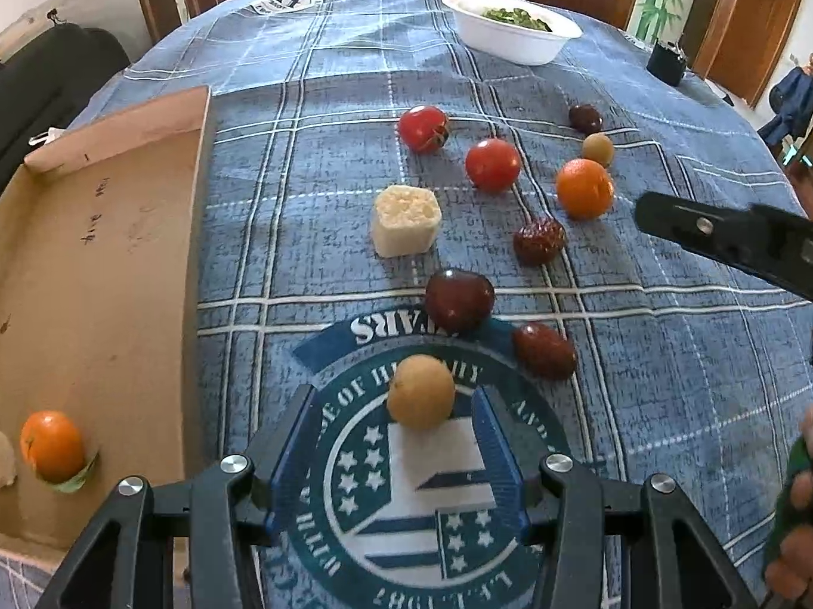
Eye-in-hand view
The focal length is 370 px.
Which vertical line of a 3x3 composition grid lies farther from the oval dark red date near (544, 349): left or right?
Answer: left
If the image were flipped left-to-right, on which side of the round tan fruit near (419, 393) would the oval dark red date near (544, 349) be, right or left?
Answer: left
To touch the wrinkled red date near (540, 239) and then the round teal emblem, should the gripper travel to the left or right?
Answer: left
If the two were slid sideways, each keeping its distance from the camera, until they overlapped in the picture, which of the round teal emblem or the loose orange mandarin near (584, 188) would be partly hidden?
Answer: the loose orange mandarin
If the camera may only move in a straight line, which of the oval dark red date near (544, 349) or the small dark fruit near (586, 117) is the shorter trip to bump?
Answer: the oval dark red date
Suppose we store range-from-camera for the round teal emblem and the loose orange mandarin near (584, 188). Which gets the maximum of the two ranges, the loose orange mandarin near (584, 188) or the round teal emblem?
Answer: the loose orange mandarin
